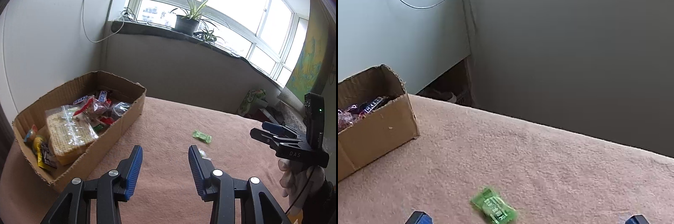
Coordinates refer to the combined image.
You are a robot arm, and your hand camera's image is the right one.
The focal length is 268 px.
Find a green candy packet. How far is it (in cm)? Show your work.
Location: (494, 209)
Endpoints: (484, 218), (503, 199)
Size in pixels = sqrt((503 - 484)^2 + (218 - 199)^2) = 27 px
Real size: about 2.6 cm
Depth = focal length * real size / size in pixels = 268 * 2.6 / 27 = 25.8 cm
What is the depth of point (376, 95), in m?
0.412
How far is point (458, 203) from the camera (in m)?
0.256
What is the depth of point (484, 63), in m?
0.860
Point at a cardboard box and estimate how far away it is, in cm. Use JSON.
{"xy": [351, 148], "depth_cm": 27.0}
